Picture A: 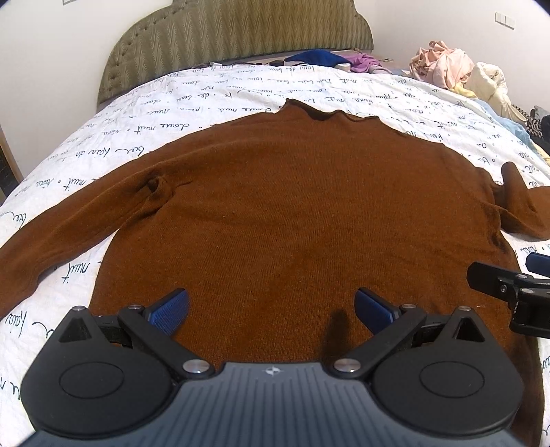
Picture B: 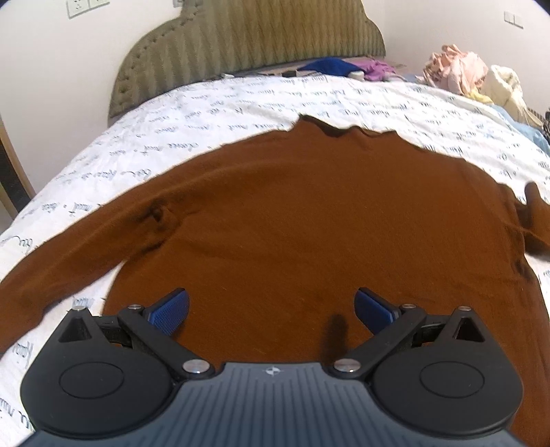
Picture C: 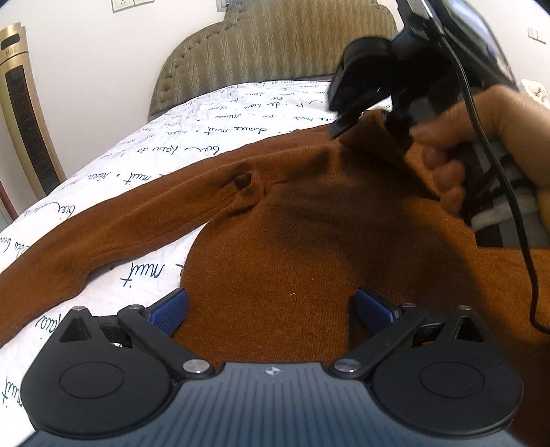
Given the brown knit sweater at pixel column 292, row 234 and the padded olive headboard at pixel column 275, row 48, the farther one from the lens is the padded olive headboard.
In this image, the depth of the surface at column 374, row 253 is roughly 16.0cm.
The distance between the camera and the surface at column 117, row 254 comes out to 16.8cm.
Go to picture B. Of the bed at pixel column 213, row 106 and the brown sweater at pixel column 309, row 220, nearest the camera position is the brown sweater.
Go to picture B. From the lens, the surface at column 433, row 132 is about 38.3cm away.
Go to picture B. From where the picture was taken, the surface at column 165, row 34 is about 73.5cm away.
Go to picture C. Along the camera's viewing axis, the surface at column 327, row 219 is 19.0cm out.
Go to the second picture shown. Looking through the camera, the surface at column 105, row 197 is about 28.0cm away.
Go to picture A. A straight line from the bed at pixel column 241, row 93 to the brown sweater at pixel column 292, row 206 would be 32.6cm long.
